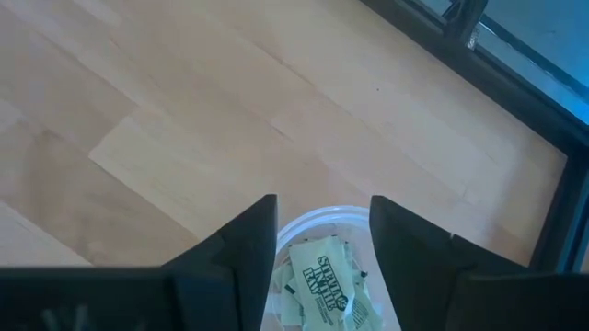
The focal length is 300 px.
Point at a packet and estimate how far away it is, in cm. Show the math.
Pixel: (322, 269)
Edge pixels: (298, 291), (351, 278)
Size in the image = √((351 − 298)² + (291 − 278)²) = 55 px
Physical size ≈ 3.4 cm
Distance = focal length × physical size ÷ size in the image = 300 × 3.4 ÷ 55 = 18.5 cm
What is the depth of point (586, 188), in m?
0.248
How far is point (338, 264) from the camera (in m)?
0.186
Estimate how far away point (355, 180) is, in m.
0.229
